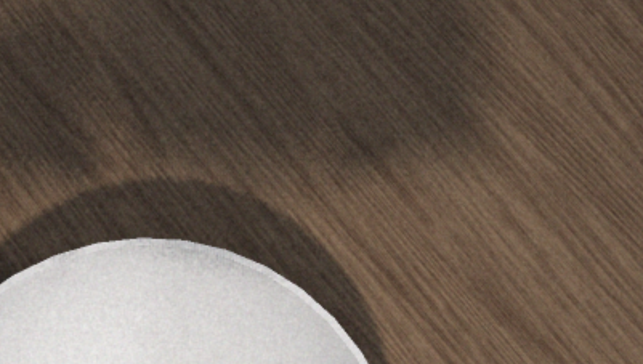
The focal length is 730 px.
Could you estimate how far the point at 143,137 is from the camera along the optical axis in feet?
1.253

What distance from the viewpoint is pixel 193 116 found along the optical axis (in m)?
0.392

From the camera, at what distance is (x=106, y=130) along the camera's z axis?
1.241 ft

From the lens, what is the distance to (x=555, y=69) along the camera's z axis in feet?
1.480

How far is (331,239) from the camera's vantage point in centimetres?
38.9

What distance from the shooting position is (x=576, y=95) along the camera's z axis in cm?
44.9

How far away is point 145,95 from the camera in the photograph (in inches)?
15.32
